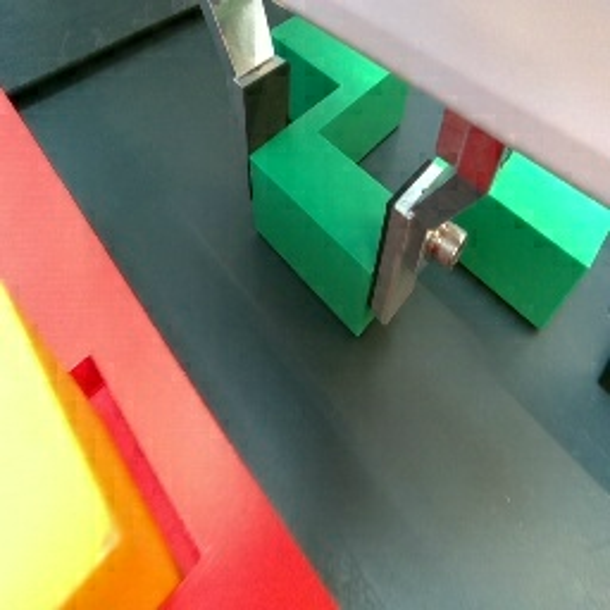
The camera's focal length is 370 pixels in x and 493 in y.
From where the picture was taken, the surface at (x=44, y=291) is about 87mm away.
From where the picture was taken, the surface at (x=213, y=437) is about 73mm away.
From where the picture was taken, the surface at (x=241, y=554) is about 64mm away.
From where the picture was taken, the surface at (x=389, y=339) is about 147mm away.
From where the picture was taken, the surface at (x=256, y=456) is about 126mm away.
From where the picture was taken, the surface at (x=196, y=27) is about 249mm away.
